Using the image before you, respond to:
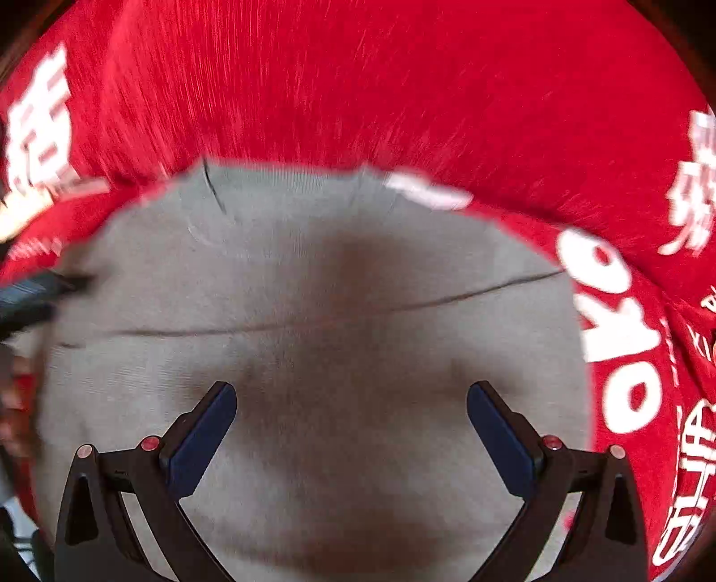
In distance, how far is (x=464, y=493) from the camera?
102 millimetres

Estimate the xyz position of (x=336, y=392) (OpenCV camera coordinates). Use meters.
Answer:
(-0.008, 0.042, 0.129)

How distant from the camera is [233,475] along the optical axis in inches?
4.10

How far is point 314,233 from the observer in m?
0.178

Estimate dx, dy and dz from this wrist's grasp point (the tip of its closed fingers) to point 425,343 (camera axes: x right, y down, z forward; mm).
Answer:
(37, -17, 11)

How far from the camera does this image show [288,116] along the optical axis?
156mm

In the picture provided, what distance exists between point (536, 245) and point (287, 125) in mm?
207

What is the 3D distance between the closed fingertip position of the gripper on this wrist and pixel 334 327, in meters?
0.032

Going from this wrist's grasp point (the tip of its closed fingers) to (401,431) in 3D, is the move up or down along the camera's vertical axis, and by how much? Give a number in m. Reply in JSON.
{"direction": "down", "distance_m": 0.023}

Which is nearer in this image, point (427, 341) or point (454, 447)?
point (454, 447)

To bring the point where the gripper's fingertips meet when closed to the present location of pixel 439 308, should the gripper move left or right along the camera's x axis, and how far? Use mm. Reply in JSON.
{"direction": "right", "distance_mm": 47}

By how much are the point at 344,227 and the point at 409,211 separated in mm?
48

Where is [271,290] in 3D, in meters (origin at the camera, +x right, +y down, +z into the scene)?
(-0.047, -0.008, 0.156)

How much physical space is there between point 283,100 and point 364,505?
0.237 meters

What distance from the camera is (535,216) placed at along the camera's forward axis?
192 millimetres

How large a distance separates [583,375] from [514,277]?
0.082 metres

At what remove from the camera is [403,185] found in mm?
195

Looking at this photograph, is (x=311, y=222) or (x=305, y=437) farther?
(x=311, y=222)

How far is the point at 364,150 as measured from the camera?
177 millimetres

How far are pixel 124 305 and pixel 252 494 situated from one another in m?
0.156

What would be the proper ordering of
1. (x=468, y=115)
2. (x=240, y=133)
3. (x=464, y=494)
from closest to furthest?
(x=464, y=494), (x=468, y=115), (x=240, y=133)

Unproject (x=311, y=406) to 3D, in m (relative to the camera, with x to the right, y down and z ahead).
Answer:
(-0.019, 0.048, 0.125)

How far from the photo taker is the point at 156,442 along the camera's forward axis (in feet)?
0.206

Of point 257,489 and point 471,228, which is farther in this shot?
point 471,228

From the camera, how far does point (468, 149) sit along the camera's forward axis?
15.7 cm

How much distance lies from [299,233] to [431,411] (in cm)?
13.5

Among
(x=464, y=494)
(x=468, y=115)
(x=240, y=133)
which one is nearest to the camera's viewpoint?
(x=464, y=494)
